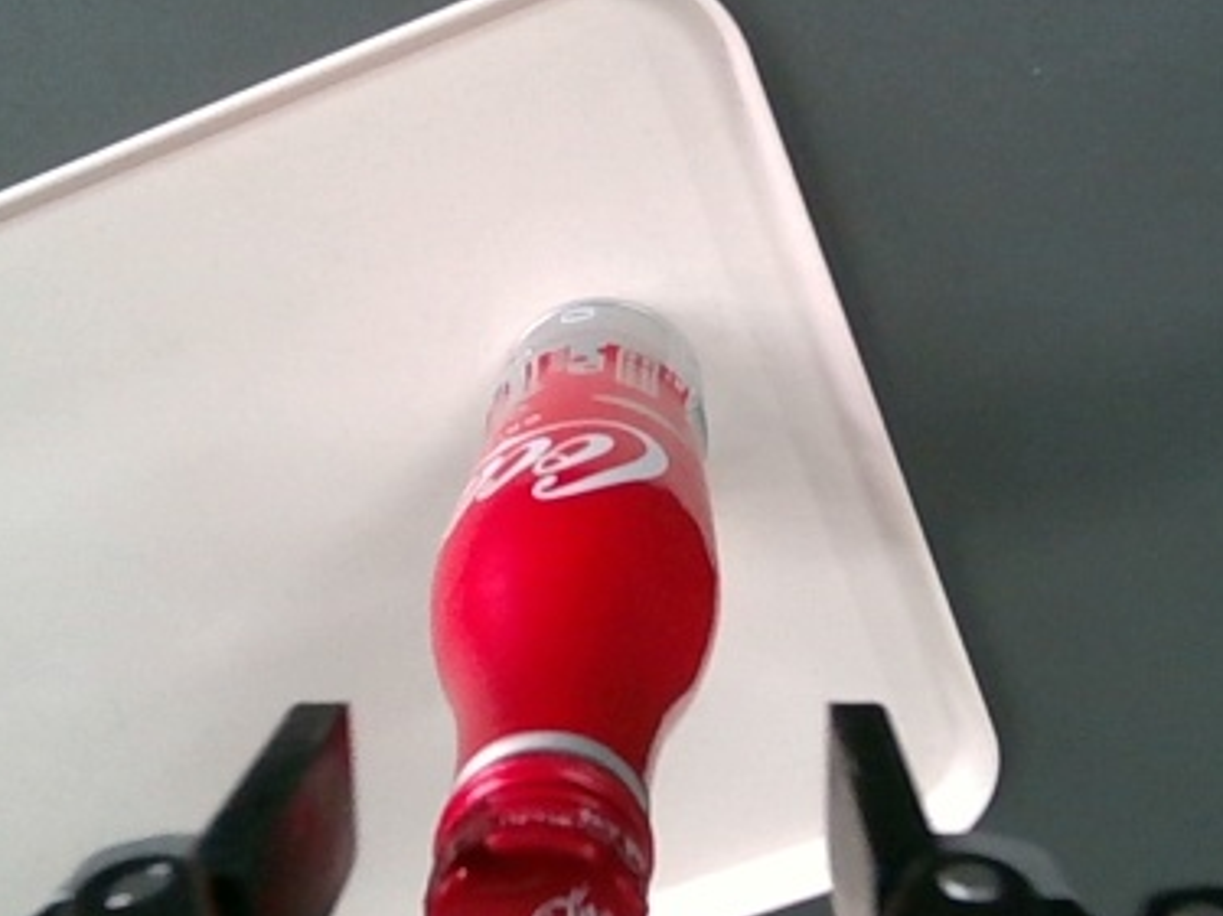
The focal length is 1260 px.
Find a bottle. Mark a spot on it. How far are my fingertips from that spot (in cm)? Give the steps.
Where the fingertips would meet: pixel (571, 759), depth ≈ 15.5 cm
Bottle: pixel (569, 604), depth ≈ 18.3 cm
Forward = object depth - fingertip depth = 18.3 - 15.5 = 2.8 cm
Right of the fingertips ≈ -0.2 cm
Down from the fingertips ≈ -1.3 cm
Distance = √(forward² + right² + down²) = √(2.8² + (-0.2)² + (-1.3)²) = 3.1 cm
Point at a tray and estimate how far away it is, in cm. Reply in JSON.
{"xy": [86, 487], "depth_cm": 33.4}
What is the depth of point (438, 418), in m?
0.331
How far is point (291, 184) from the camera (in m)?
0.314
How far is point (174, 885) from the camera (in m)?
0.109
